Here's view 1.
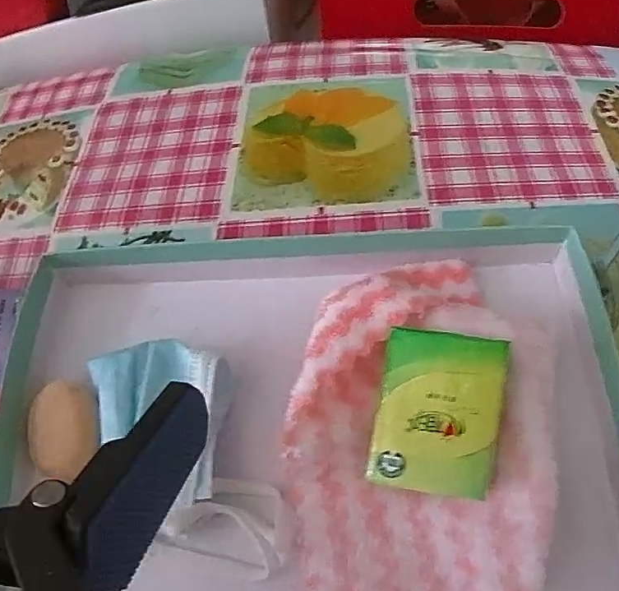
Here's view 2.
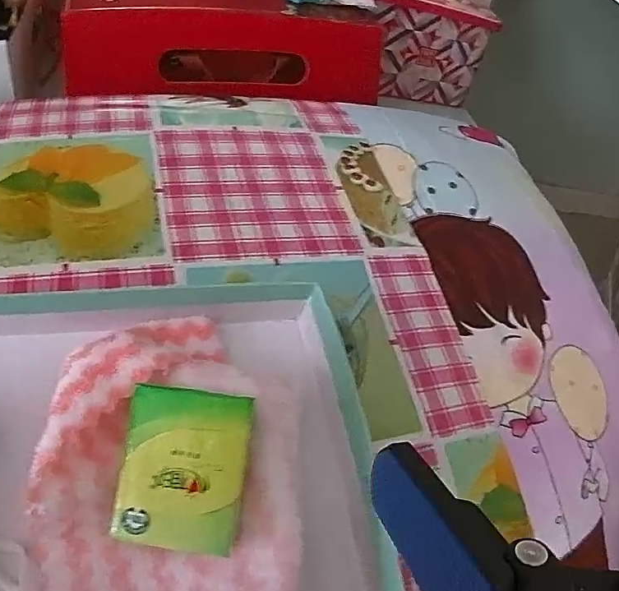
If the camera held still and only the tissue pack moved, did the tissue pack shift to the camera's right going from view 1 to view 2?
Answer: No.
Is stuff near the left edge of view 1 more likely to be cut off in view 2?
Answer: Yes.
